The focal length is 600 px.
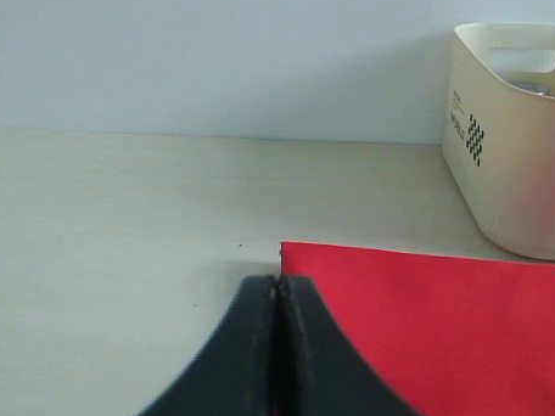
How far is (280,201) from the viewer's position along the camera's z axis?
0.571 meters

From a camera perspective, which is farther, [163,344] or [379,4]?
[379,4]

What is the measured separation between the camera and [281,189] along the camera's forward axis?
0.591m

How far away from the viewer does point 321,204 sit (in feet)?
1.858

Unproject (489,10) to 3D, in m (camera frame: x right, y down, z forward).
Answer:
(0.219, -0.204, 0.607)

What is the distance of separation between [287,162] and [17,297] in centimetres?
30.0

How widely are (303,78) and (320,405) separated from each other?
59.6cm

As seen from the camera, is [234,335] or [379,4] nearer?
[234,335]

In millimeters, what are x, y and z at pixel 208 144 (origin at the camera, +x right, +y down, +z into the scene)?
(-78, -72, 671)

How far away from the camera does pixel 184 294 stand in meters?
0.453

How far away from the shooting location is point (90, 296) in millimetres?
450

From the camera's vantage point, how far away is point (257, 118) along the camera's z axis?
67.3 cm

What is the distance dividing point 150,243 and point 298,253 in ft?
0.420

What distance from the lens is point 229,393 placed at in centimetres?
7.7

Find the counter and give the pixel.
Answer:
[73, 258]

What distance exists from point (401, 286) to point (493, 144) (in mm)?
147

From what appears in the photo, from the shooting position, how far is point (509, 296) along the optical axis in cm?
43.8

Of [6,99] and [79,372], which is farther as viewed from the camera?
[6,99]
